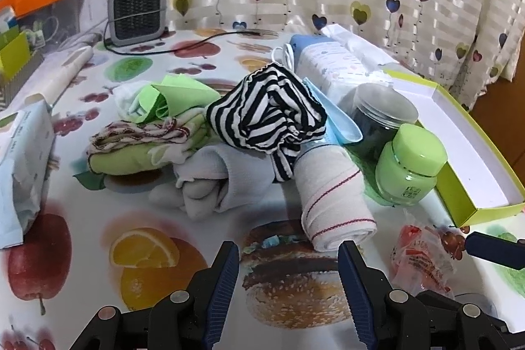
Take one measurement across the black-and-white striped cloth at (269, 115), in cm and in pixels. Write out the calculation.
Actual size ≈ 6.5 cm
Endpoints: (234, 88), (304, 142)
Apparent size = √((304 - 234)² + (142 - 88)²) = 88 px
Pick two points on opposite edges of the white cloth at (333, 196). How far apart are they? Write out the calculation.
Actual size ≈ 4.5 cm
Endpoints: (302, 205), (364, 188)
Apparent size = √((364 - 302)² + (205 - 188)²) = 64 px
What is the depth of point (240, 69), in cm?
34.9
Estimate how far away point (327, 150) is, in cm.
18.4
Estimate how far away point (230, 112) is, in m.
0.166
